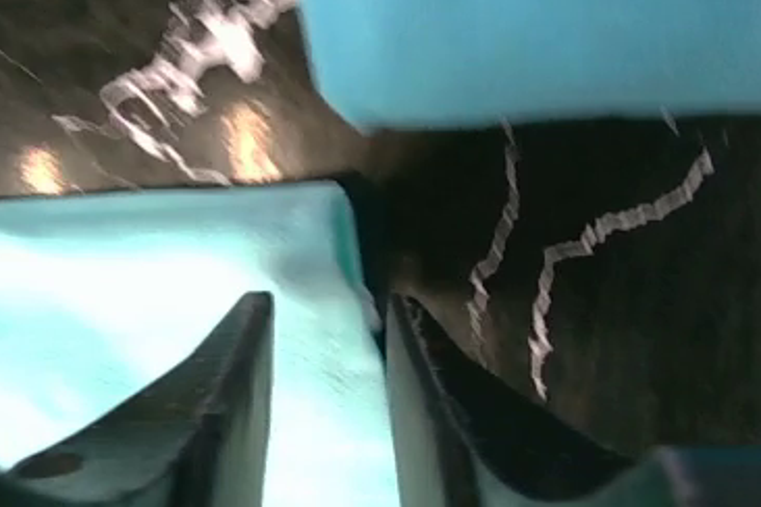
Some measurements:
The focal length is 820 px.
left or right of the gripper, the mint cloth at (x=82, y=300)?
left

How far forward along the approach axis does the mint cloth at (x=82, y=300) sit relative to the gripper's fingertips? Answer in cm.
1.9 cm

